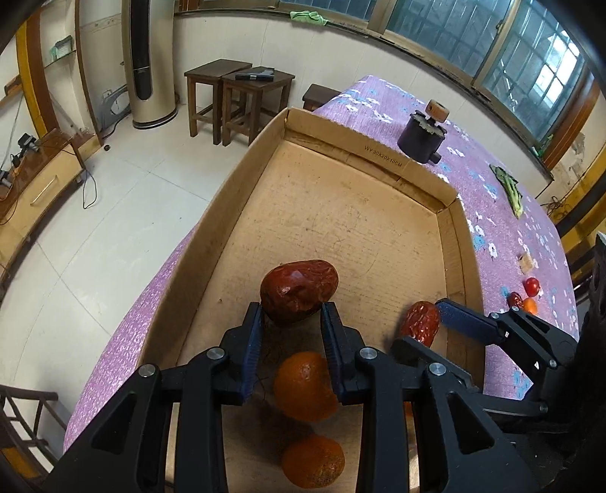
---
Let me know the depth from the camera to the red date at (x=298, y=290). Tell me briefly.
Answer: Roughly 4.3 inches from the viewpoint.
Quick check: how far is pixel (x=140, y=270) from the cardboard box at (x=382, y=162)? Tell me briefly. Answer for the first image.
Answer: Somewhere around 39.9 inches.
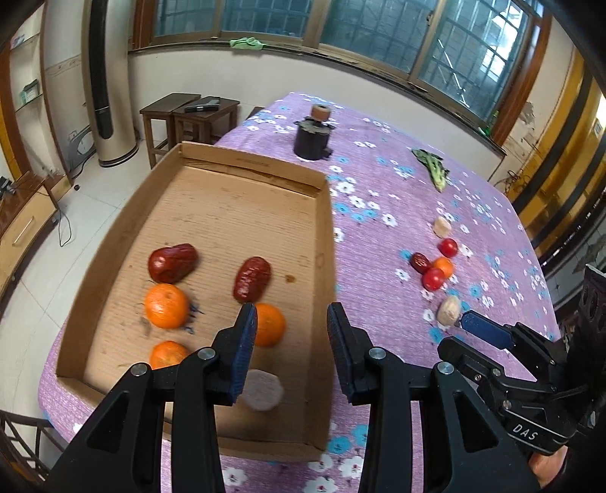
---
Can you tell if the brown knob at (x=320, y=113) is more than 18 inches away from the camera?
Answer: no
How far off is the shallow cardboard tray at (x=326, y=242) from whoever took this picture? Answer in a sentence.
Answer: I'd estimate 9.4 inches.
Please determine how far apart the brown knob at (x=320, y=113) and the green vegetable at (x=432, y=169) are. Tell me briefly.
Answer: 12.5 inches
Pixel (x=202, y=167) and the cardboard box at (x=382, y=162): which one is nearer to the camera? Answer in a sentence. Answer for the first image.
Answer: The cardboard box at (x=382, y=162) is closer.
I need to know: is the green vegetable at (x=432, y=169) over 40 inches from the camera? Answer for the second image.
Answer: no
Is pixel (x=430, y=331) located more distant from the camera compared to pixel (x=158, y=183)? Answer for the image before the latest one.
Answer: no
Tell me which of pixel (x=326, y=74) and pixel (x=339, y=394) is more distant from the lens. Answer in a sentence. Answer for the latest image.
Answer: Pixel (x=326, y=74) is deeper.
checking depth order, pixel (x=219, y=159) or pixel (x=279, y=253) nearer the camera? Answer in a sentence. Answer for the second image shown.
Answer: Pixel (x=279, y=253) is closer.
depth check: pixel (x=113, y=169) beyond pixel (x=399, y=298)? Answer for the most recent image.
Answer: yes
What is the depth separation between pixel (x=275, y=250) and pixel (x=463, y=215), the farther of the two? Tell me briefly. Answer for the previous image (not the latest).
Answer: 1.5 inches behind.
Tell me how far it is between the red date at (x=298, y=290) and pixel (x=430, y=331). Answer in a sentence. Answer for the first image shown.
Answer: It's about 3.6 inches.
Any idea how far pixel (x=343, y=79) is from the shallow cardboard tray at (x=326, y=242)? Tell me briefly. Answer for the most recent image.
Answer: ~49.2 inches
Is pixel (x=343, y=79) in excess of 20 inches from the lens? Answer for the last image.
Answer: yes
